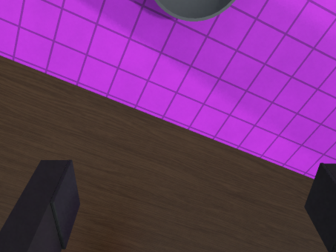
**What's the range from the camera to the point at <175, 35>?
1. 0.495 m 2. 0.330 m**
2

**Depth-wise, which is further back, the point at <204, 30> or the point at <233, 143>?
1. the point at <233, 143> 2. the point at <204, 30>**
1

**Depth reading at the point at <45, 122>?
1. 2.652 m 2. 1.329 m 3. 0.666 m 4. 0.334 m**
2

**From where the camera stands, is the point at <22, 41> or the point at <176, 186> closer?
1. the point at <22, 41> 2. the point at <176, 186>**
1

